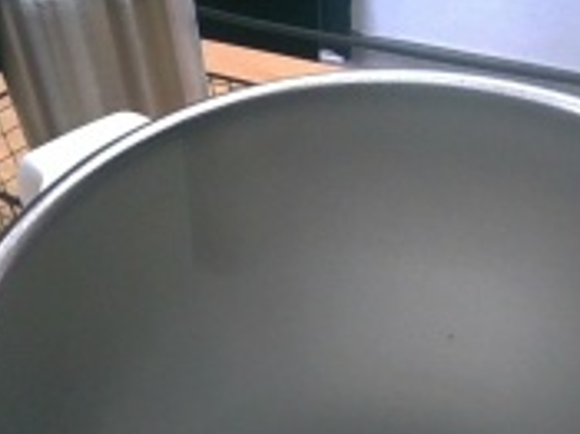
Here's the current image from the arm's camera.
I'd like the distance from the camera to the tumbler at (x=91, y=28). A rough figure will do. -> about 285 mm
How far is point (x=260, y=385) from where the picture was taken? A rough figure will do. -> about 111 mm
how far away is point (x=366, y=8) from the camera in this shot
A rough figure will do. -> about 2103 mm
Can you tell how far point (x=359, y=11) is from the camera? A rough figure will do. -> about 2120 mm
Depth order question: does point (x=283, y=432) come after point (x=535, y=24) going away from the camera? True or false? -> false
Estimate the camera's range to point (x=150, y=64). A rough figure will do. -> about 307 mm
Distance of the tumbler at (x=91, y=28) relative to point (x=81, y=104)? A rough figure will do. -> about 32 mm
